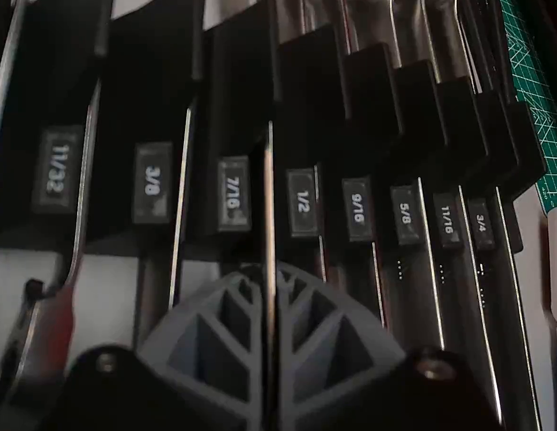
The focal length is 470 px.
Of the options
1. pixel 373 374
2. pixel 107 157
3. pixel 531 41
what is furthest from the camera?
pixel 531 41

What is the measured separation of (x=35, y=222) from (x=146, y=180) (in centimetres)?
2.3

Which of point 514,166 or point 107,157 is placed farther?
point 514,166

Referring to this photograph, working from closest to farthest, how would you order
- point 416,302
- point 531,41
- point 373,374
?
1. point 373,374
2. point 416,302
3. point 531,41

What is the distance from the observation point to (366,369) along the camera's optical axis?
0.260 feet

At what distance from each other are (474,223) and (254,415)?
0.094 m

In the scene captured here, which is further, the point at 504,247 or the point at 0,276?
the point at 504,247

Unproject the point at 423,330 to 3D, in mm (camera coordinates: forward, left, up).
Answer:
(125, -38, -31)

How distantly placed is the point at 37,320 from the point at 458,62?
0.147 metres

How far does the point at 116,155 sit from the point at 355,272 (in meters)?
0.068

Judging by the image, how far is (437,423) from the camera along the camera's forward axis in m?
0.066

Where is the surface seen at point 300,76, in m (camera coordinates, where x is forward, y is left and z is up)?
(0.117, -0.006, 0.036)

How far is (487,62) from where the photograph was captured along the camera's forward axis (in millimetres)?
231

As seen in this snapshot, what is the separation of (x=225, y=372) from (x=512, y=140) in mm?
107

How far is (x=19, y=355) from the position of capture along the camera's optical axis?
0.279 feet

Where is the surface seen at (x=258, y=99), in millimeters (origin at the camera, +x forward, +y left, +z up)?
(106, 5, 27)

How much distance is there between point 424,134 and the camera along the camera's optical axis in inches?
4.70

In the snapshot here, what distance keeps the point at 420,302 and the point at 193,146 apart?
7.3 centimetres

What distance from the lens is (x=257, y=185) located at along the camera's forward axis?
109 mm

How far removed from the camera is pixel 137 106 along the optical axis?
0.329 feet

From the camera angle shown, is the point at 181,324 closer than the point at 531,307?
Yes

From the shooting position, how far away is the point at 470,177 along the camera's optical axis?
0.439ft

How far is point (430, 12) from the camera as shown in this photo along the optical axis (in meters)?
0.158
